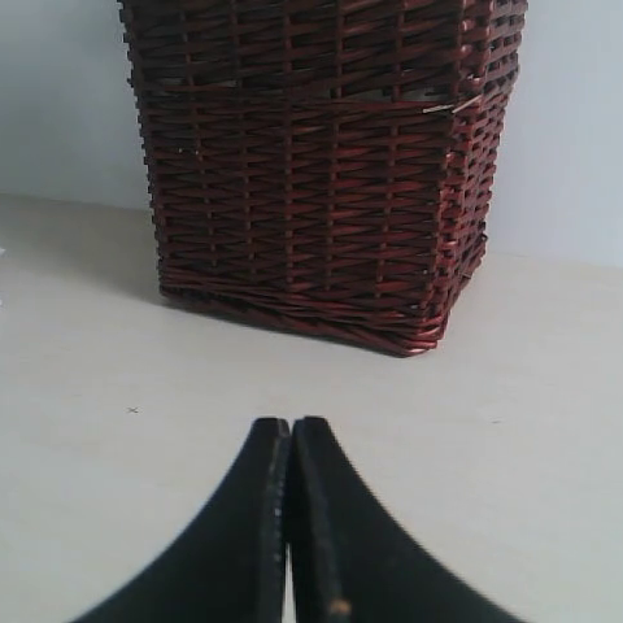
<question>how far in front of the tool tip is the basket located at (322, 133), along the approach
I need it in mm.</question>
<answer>Approx. 361 mm.</answer>
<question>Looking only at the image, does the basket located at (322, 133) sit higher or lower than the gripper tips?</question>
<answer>Higher.</answer>
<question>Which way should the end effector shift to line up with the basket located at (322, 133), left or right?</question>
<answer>Right.</answer>
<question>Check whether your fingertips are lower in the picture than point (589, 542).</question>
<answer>No.</answer>
